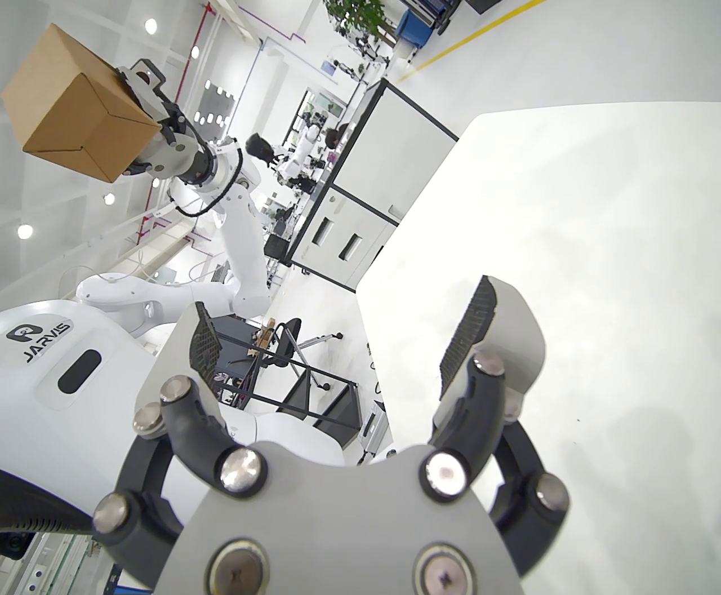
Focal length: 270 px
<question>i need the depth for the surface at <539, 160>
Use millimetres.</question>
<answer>Approx. 426 millimetres</answer>
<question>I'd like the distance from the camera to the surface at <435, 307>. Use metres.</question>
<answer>Approx. 0.506 metres</answer>
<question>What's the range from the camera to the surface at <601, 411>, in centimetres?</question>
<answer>Approx. 23.0 centimetres</answer>
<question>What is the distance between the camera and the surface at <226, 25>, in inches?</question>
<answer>Approx. 213.6 inches</answer>
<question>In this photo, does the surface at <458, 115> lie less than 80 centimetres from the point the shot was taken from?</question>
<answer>Nope</answer>
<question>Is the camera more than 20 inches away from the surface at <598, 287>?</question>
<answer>Nope</answer>
